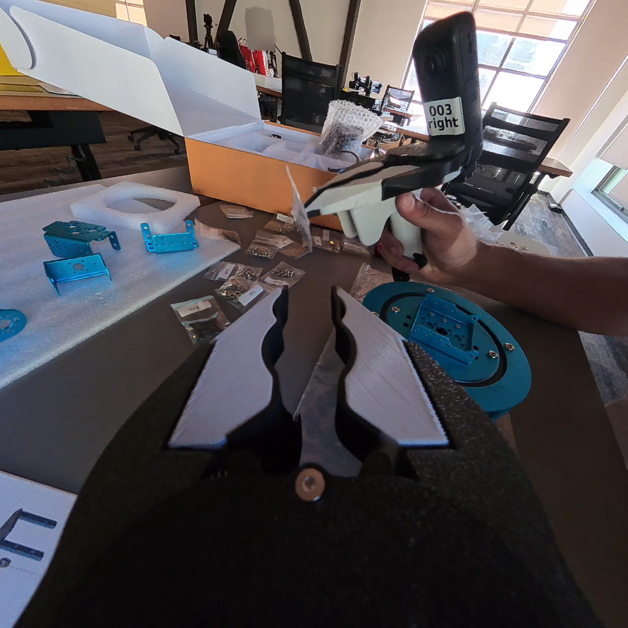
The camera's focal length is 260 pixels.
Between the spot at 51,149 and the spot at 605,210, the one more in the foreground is the spot at 51,149.
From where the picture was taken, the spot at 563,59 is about 403.2 centimeters away.
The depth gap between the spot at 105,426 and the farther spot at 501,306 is 19.4 centimeters.
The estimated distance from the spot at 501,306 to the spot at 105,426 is 45.2 centimeters.
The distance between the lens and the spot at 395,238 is 28.1 centimeters.
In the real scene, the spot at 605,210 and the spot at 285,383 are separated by 470.3 centimeters, point to point.
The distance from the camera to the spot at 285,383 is 22.1 centimeters.
